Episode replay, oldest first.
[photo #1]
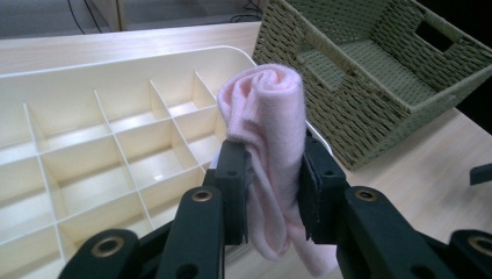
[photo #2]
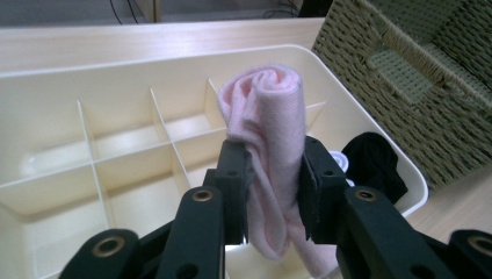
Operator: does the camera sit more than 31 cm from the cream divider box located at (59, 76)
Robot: No.
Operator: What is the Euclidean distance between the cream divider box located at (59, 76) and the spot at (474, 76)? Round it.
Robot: 70 cm.
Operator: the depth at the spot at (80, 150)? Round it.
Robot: 23 cm.
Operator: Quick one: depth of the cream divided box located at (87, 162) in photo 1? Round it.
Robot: 24 cm.
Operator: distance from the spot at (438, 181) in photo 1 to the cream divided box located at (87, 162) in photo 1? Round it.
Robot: 47 cm.
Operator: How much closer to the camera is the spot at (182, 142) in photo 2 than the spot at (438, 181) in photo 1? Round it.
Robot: 17 cm.
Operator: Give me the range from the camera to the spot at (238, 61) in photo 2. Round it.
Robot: 26 cm.
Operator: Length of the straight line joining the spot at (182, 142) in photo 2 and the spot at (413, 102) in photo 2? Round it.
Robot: 25 cm.
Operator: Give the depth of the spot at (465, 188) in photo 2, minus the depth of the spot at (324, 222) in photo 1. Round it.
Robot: 25 cm.
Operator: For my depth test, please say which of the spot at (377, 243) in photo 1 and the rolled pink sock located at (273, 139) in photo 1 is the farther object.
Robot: The rolled pink sock located at (273, 139) in photo 1.
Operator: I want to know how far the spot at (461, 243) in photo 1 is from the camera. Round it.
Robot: 6 cm.
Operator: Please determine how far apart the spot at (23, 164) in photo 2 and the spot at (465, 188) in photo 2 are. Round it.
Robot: 49 cm.
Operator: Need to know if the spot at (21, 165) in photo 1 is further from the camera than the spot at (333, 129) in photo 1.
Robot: No.
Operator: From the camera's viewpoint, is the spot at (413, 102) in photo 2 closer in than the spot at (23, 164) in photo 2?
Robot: No.
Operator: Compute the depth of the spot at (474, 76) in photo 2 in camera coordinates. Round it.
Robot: 52 cm.
